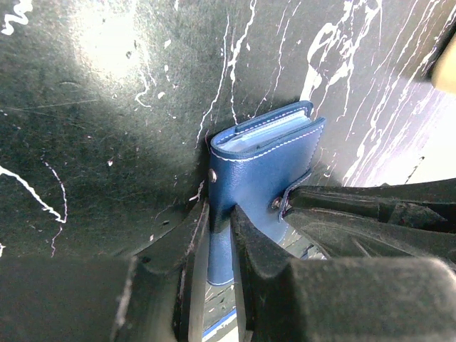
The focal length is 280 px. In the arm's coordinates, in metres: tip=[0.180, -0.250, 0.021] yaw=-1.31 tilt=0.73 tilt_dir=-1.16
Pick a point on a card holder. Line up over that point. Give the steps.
Card holder: at (261, 156)
Going straight down, the gripper lands at: (211, 201)
Gap right in the picture ≈ 0.016 m
Gap up in the picture ≈ 0.034 m
Picture right, in the arm's axes = (cos(yaw), sin(yaw)) = (cos(-1.31), sin(-1.31)) = (0.258, -0.966)
Picture up, in the arm's axes = (-sin(yaw), cos(yaw)) = (0.966, 0.258)
Move = gap right * picture right + gap up * picture up = 0.016 * (0.258, -0.966) + 0.034 * (0.966, 0.258) = (0.037, -0.007) m
Goal = tip + move = (0.180, -0.250) + (0.037, -0.007) = (0.217, -0.257) m
Distance to move = sqrt(0.037^2 + (-0.007)^2) = 0.038 m
Lined up to begin with (within 0.02 m)? 0.038 >= 0.02, so no
